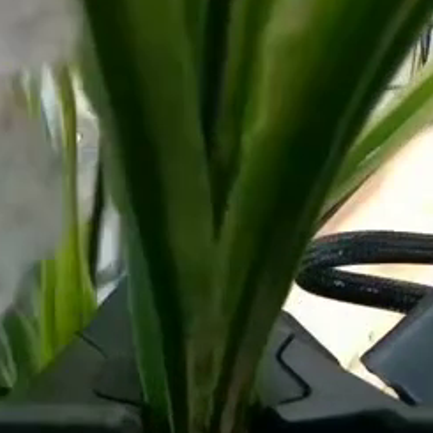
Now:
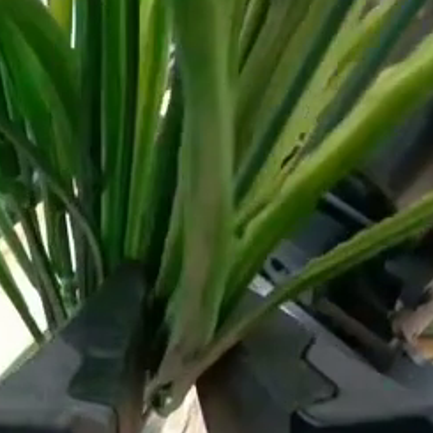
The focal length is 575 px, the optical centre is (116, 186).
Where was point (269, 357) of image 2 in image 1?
on the gripper
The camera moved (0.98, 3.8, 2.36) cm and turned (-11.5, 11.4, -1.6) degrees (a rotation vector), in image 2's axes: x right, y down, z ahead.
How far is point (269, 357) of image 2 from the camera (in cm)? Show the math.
Match in image 1: it moves with the camera, so can't triangulate
Depth ≈ 7.0 cm
